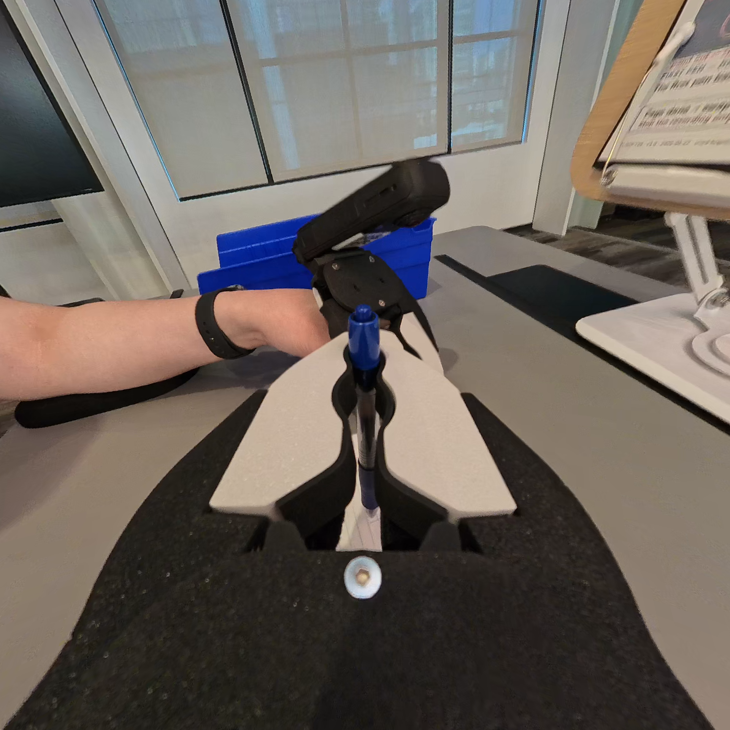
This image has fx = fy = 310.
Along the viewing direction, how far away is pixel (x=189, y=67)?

199.6 cm

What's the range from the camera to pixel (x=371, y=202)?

18.2 cm

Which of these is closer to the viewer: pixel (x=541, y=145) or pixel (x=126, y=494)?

Pixel (x=126, y=494)

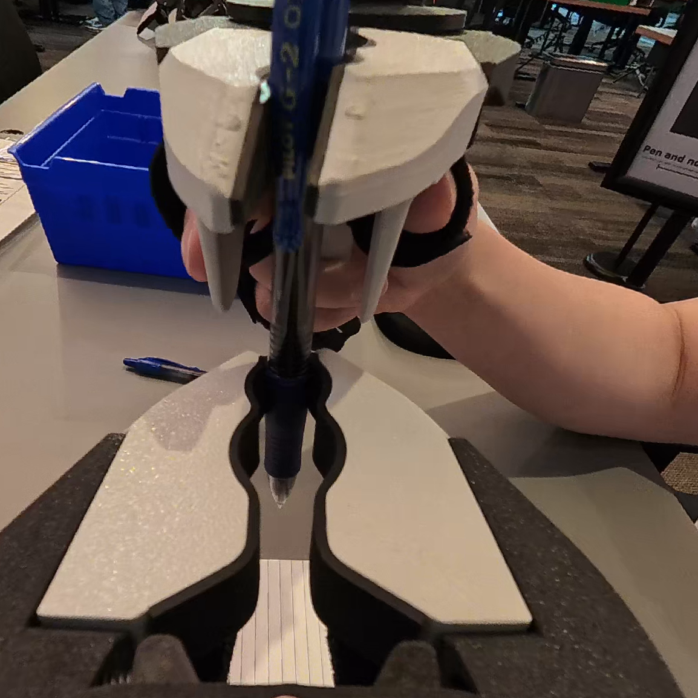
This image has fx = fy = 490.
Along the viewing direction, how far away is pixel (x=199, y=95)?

8.1 cm

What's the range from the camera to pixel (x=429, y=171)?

8.8 cm

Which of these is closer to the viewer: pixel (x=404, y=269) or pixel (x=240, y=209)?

Pixel (x=240, y=209)

